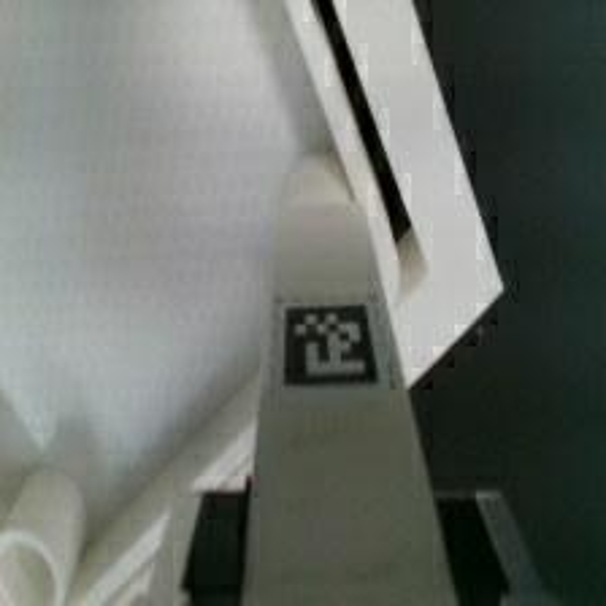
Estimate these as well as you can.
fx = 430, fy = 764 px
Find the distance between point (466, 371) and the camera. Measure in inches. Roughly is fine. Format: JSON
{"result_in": 8}

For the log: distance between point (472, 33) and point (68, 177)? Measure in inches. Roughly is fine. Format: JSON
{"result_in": 6}

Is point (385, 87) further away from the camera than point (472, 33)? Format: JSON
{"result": false}

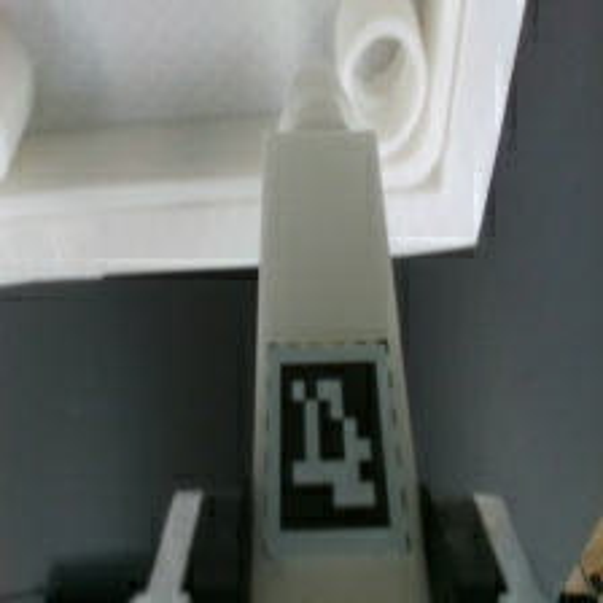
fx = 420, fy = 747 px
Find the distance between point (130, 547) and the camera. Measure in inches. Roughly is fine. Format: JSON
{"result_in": 15}

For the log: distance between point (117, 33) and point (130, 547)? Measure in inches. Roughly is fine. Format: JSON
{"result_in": 11}

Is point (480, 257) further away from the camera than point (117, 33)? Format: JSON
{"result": true}

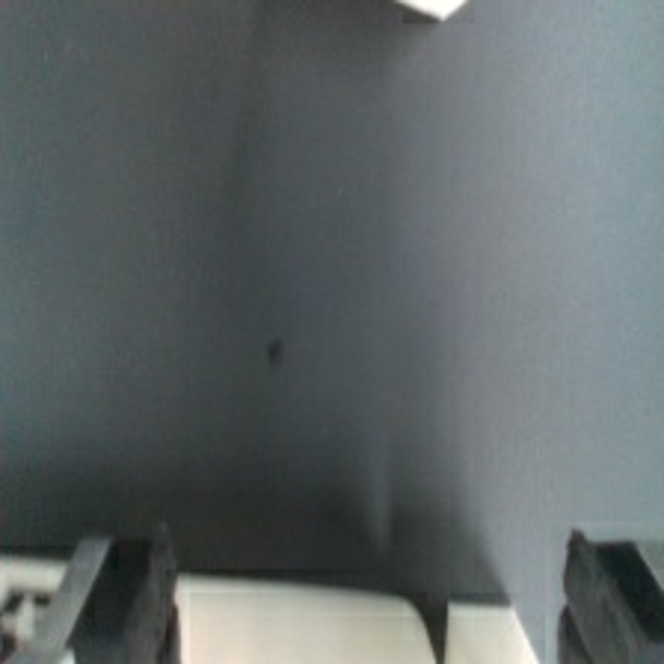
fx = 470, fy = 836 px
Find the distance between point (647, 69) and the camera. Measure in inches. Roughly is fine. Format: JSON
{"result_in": 5}

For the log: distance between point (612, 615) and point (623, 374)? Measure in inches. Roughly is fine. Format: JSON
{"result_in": 3}

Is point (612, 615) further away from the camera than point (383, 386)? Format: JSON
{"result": false}

